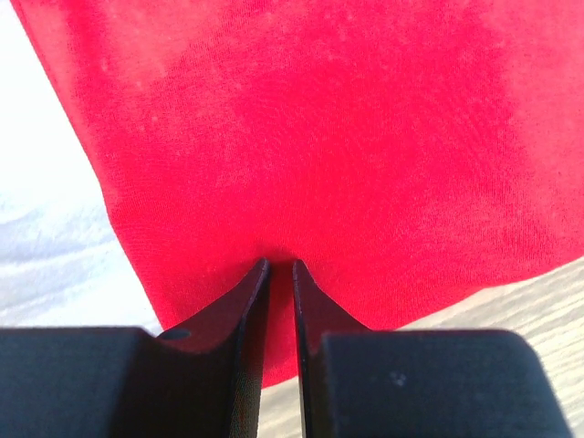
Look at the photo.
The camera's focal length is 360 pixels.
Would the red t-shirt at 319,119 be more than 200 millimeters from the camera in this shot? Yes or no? no
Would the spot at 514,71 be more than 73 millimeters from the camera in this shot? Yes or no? yes
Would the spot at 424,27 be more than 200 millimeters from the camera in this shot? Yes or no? no
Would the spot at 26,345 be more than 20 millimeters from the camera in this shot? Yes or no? yes
